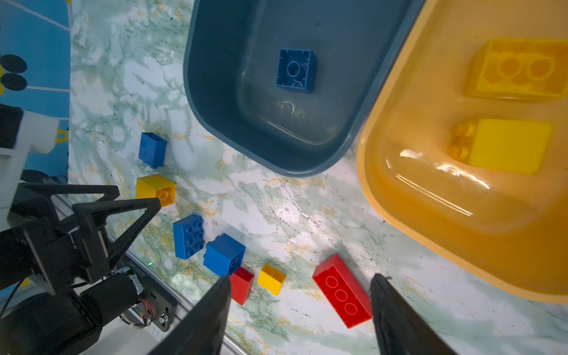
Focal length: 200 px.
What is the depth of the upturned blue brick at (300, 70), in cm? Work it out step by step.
Actual size ~ 3.6 cm
Edge pixels: (278, 67), (315, 72)
Apparent size = sqrt((315 - 278)**2 + (72 - 67)**2) = 37 px
Depth = focal length * actual size / apparent size = 200 * 3.6 / 37 = 19.5 cm
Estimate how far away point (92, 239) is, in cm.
17.7
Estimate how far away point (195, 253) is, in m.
0.28
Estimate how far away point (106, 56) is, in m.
0.30
